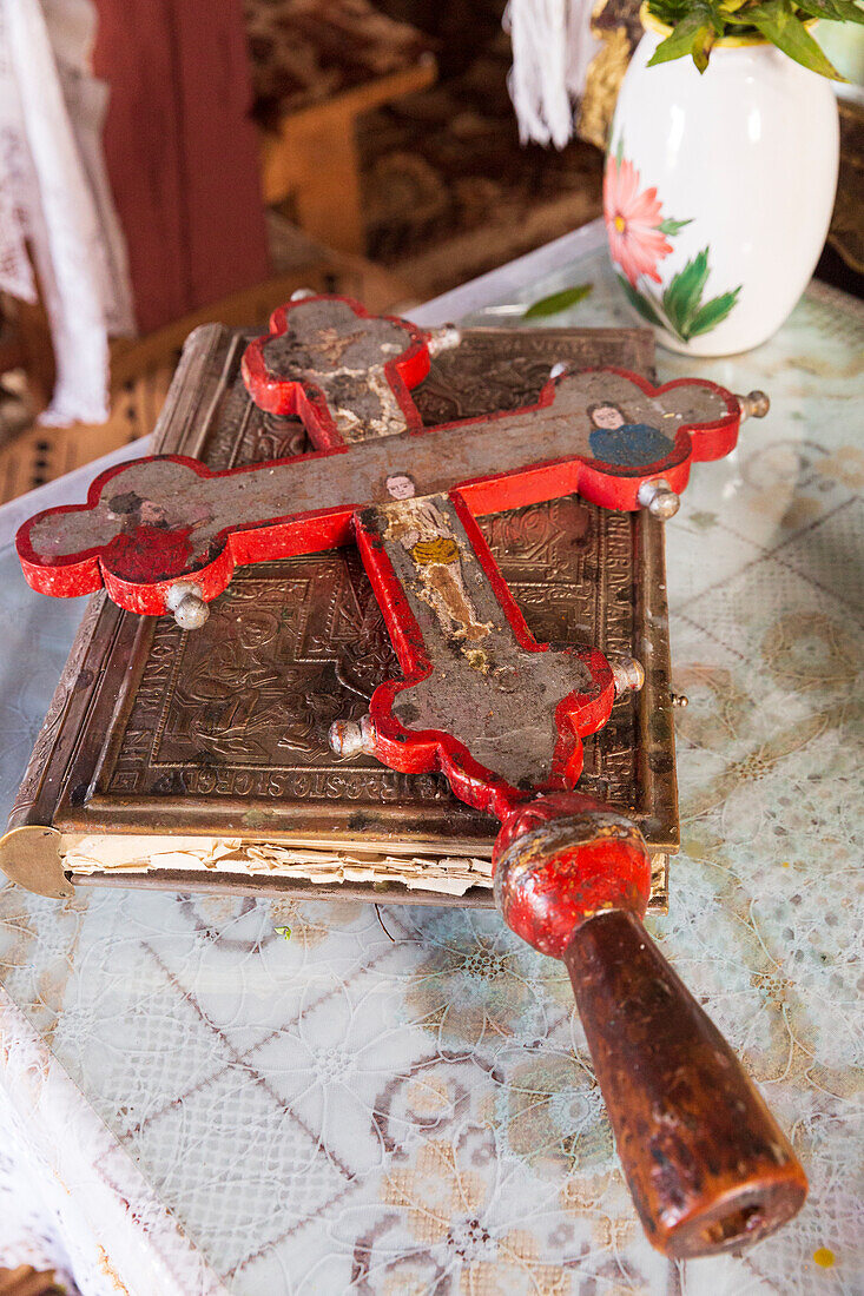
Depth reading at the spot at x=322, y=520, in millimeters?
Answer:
620
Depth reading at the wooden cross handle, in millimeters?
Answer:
468
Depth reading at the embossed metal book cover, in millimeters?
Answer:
603
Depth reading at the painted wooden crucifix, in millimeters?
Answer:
558
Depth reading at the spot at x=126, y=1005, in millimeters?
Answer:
578
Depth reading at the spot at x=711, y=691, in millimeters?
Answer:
654
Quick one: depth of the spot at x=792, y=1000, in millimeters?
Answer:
569
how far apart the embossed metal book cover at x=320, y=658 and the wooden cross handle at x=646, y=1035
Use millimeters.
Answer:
196
